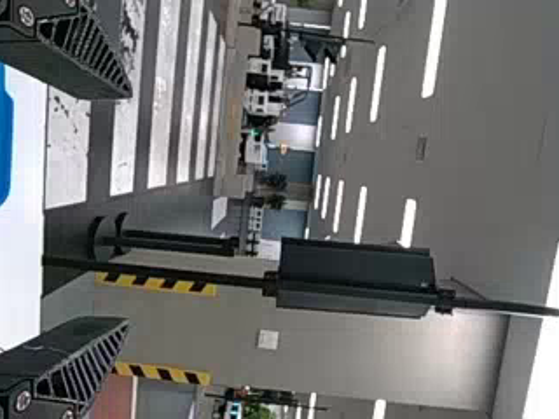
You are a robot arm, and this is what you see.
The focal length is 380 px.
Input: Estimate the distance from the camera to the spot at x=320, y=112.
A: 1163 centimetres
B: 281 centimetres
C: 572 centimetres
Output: A
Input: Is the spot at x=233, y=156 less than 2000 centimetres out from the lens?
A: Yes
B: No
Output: A
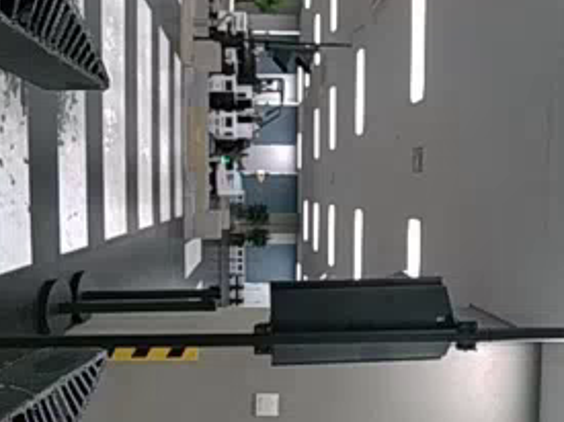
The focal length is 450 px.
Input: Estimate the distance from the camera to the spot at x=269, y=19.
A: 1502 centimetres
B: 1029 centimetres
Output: B
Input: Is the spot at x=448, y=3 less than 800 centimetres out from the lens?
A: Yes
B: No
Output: A
